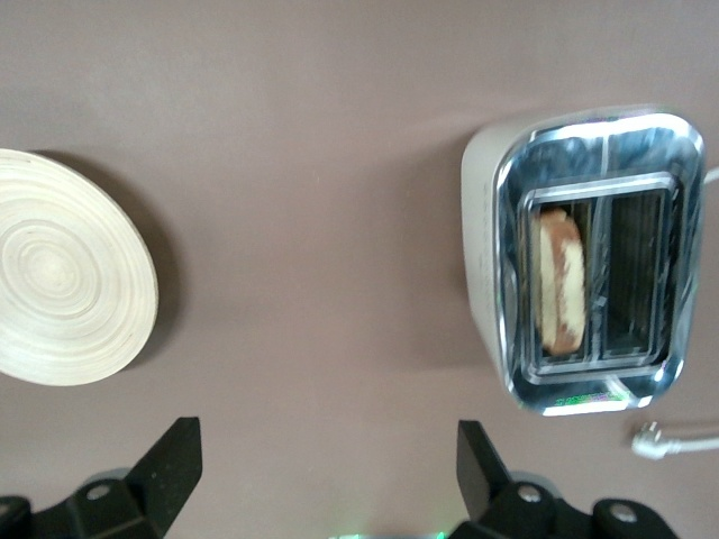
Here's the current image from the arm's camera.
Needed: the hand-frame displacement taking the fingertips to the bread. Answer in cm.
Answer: right by 15.9, up by 4.7, forward by 16.6
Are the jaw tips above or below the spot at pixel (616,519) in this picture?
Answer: above
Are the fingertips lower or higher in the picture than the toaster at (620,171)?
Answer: lower
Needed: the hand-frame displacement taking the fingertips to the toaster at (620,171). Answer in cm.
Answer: right by 19.9, up by 11.4, forward by 15.9
